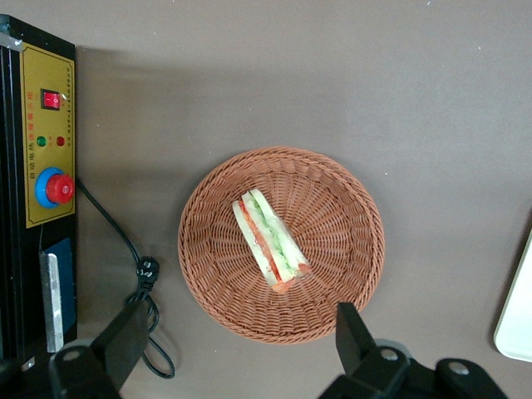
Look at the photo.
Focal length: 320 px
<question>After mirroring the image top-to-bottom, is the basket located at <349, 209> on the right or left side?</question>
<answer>right</answer>
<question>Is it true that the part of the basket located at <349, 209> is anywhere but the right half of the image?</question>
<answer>no</answer>
